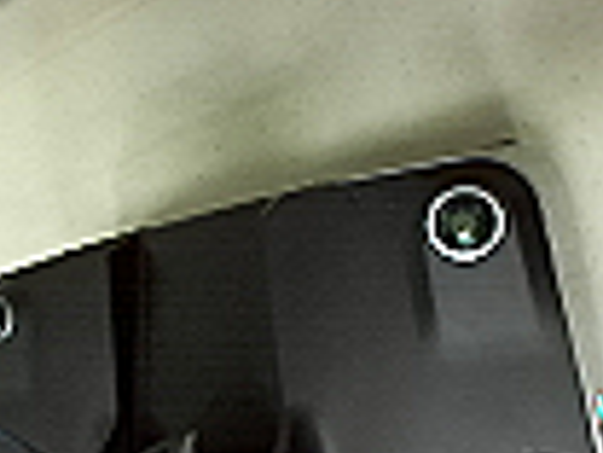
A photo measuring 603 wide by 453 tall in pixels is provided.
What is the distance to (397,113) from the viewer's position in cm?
71.4

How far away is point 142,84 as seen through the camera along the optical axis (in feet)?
2.900

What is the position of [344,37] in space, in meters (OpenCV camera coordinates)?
(0.060, -0.265, 0.745)

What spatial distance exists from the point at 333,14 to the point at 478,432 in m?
0.588

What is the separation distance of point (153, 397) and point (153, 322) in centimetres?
8.0

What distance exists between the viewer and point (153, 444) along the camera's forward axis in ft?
1.723

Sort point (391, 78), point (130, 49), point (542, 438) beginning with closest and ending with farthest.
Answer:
1. point (542, 438)
2. point (391, 78)
3. point (130, 49)

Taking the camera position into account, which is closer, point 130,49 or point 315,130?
point 315,130

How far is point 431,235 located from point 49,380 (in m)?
0.443

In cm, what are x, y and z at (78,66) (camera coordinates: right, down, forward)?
(-40.8, -29.2, 94.7)

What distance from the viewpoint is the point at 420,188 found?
41.6 cm

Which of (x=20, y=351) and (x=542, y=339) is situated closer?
(x=542, y=339)

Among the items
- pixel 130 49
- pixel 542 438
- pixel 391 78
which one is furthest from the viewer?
pixel 130 49

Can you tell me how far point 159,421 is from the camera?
0.536m

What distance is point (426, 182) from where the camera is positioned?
41.4 cm

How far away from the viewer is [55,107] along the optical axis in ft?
3.182

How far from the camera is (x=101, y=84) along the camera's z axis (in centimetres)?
92.1

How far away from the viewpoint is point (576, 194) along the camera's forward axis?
0.626 meters

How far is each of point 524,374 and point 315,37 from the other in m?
0.556

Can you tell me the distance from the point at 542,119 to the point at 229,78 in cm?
44.8

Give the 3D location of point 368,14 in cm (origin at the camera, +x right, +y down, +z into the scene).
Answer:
(9.1, -29.2, 73.3)

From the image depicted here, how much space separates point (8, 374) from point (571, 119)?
0.722m

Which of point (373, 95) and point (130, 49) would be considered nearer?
point (373, 95)
